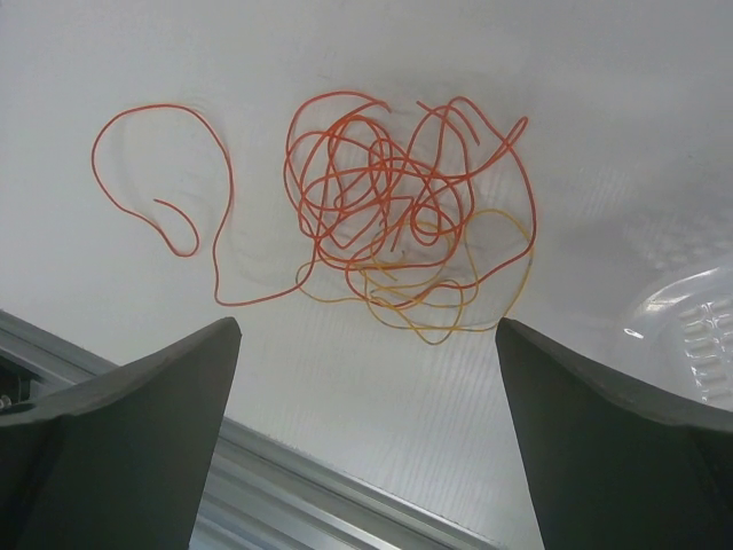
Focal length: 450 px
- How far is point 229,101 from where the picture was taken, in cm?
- about 31.5 centimetres
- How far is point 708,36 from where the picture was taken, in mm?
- about 231 millimetres
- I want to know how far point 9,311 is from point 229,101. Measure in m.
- about 0.317 metres
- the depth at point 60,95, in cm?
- about 36.1 centimetres
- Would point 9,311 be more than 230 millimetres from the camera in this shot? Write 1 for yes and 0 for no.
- 1
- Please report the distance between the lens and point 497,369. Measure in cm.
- about 28.8 centimetres
